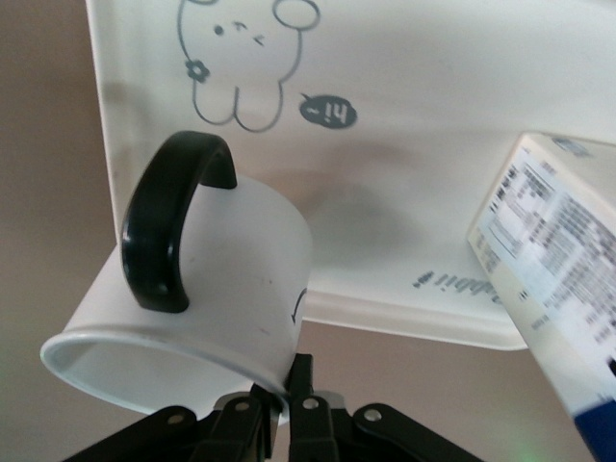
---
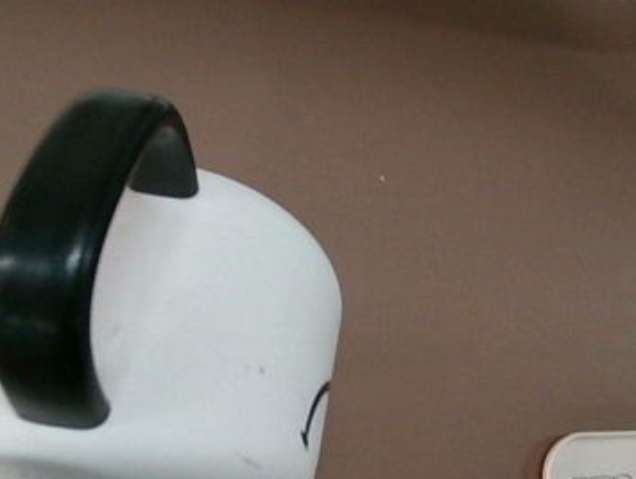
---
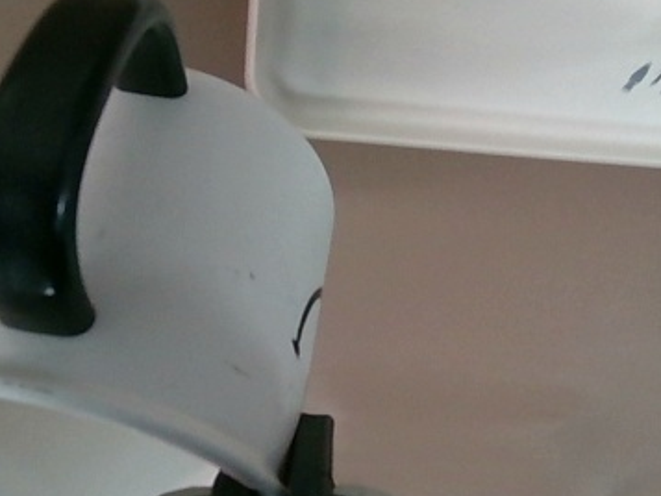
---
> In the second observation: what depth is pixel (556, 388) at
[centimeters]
Around 53.2 cm
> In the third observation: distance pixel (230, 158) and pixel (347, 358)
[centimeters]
Around 36.4 cm
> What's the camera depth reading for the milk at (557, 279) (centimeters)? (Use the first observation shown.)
Around 15.5 cm
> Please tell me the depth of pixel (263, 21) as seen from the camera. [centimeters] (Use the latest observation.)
Around 31.6 cm
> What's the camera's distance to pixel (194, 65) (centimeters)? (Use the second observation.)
Around 49.5 cm
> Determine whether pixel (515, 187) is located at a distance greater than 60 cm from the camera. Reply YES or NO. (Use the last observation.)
NO
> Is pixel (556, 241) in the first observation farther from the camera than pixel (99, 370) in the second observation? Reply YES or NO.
YES
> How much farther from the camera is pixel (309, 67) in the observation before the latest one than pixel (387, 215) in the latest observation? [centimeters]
11.1 cm
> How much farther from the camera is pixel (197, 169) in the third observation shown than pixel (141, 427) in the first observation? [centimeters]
4.5 cm
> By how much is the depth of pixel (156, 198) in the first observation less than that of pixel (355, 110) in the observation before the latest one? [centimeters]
42.8 cm
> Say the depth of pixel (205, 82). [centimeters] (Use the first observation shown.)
Around 17.1 cm
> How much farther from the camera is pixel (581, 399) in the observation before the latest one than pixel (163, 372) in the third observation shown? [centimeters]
41.4 cm
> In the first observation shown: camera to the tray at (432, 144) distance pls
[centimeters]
Around 18.8 cm
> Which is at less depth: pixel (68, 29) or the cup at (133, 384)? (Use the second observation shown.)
The cup at (133, 384)
